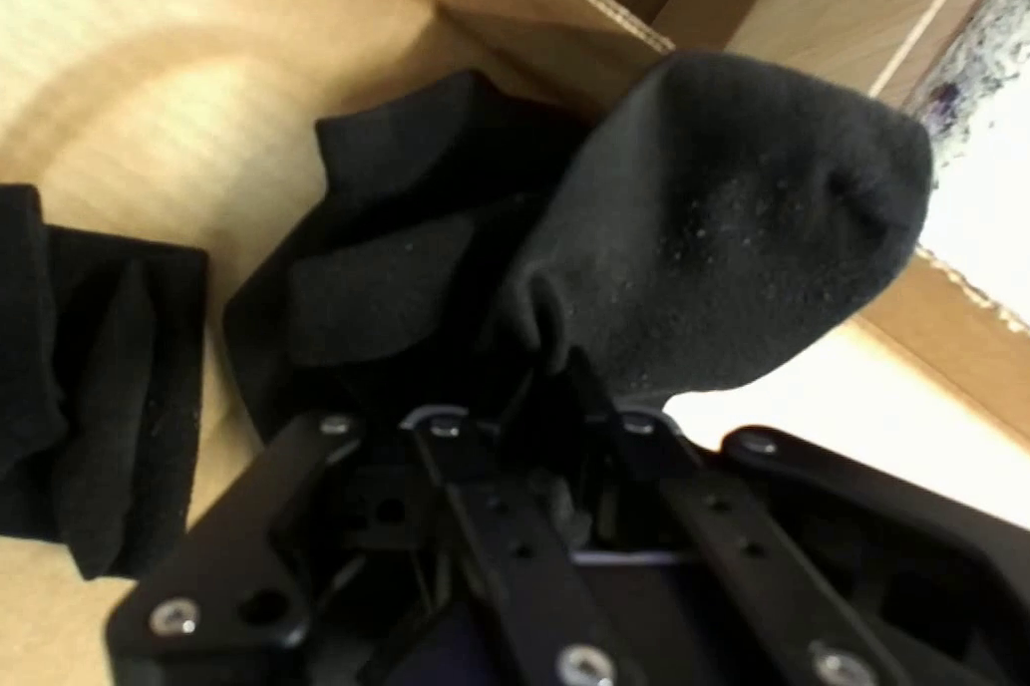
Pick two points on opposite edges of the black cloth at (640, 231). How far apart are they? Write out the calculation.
True size ≈ 14.2 cm
Edges: (261, 266), (925, 206)
Size in the image = √((925 − 261)² + (266 − 206)²) = 667 px
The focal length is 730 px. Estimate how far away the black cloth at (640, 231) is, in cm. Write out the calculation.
Distance from the camera = focal length × true size / size in the image = 730 × 14.2 / 667 = 15.5 cm
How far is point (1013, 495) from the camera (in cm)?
22.4
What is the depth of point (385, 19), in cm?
19.1
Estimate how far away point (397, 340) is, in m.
0.162
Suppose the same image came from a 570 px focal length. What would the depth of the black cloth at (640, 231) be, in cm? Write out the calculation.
Distance from the camera = focal length × true size / size in the image = 570 × 14.2 / 667 = 12.1 cm
